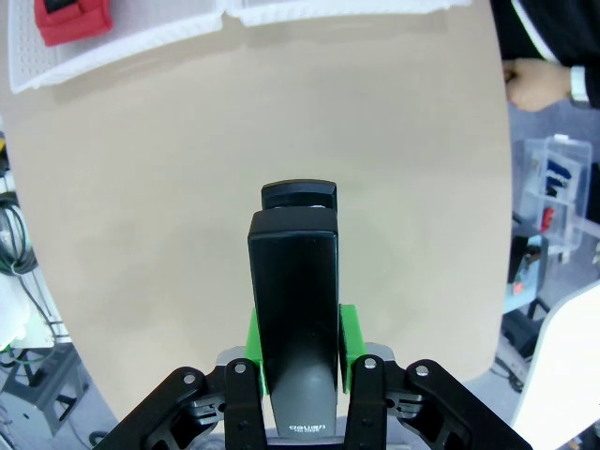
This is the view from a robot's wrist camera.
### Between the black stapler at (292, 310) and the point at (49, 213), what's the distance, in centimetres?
The distance is about 36.8cm.

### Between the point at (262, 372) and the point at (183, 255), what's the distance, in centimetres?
The distance is about 26.7cm.

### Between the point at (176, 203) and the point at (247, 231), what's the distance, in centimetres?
The distance is about 7.9cm.

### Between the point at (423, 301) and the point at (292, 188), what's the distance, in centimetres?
The distance is about 32.9cm.

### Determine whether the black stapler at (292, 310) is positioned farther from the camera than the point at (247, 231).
No

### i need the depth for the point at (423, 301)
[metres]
Close to 0.399m.

